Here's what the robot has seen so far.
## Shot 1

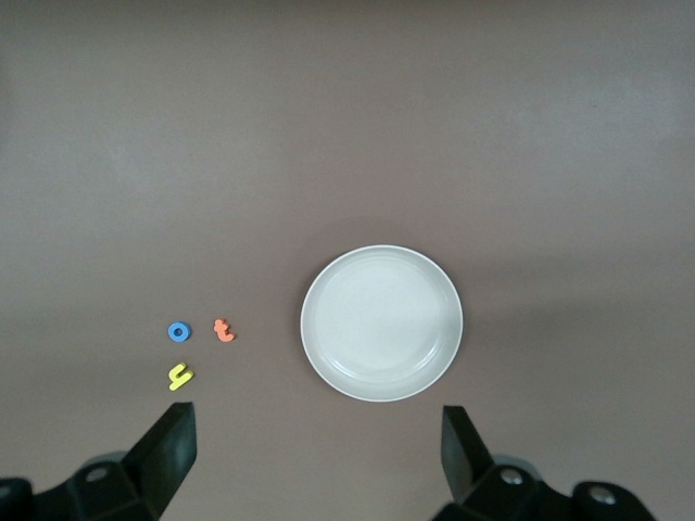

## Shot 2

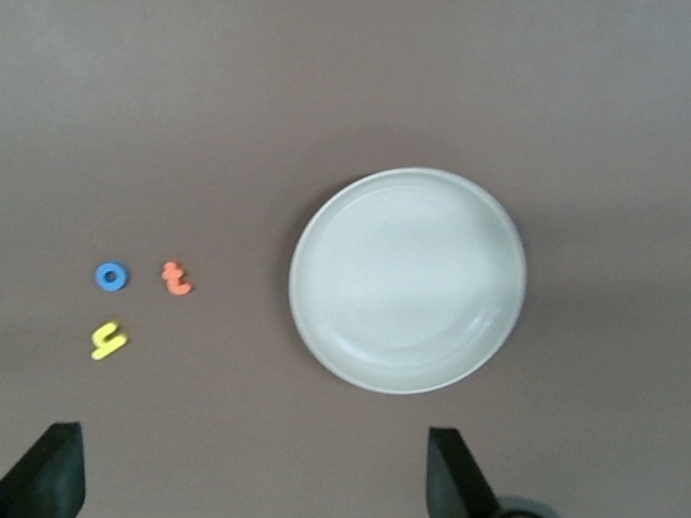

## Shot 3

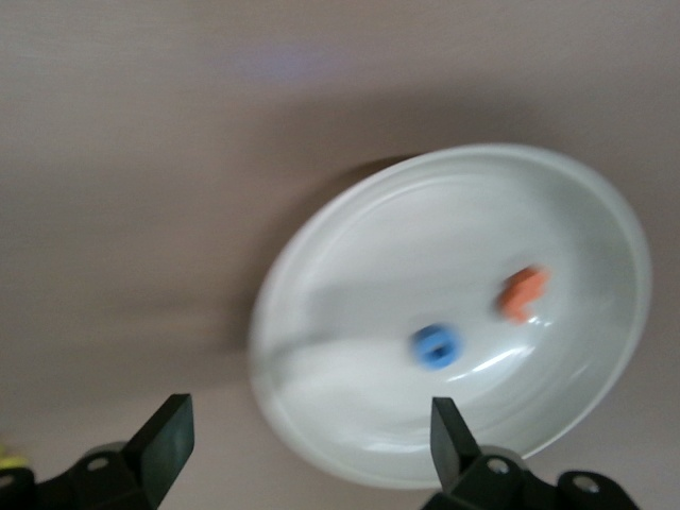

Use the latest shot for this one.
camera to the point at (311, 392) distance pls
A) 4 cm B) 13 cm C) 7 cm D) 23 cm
D
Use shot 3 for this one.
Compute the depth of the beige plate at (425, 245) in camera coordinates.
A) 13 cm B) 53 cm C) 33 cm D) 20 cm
D
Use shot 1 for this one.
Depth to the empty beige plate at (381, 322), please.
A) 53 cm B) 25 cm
A
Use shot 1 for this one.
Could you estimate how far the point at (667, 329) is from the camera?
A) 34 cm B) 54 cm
B
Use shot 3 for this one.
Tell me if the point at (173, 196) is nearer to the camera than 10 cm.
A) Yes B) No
B
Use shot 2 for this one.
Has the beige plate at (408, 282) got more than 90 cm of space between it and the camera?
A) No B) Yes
A
